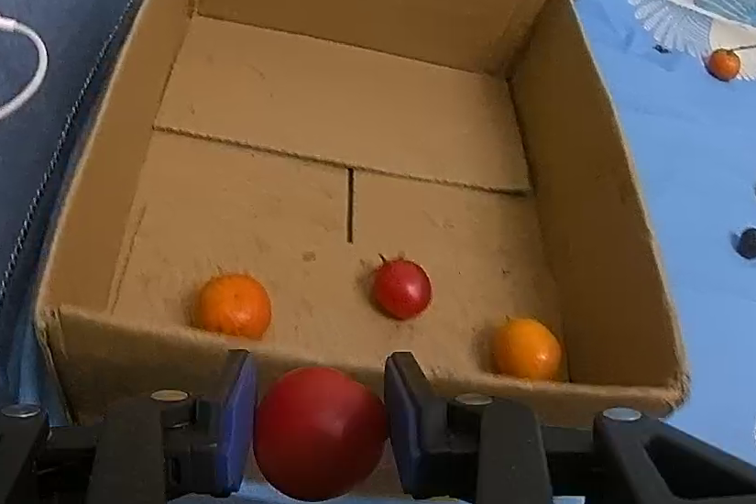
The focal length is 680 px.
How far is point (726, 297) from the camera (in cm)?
47.8
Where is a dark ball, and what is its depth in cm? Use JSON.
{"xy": [750, 243], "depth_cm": 50.4}
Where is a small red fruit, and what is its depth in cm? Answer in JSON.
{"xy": [403, 288], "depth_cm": 37.0}
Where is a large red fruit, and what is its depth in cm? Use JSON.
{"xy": [319, 434], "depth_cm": 13.1}
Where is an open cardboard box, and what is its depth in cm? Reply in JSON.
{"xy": [607, 176], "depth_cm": 37.6}
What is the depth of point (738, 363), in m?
0.438
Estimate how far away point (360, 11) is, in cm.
51.2
